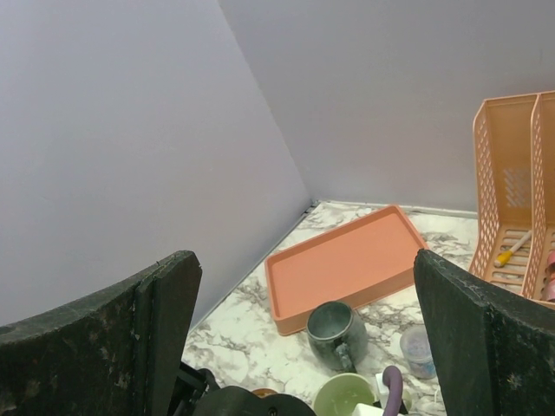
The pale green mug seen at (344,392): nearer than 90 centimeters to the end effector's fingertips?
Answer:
yep
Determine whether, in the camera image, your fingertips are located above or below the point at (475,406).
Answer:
above
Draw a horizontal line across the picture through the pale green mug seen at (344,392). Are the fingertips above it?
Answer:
yep
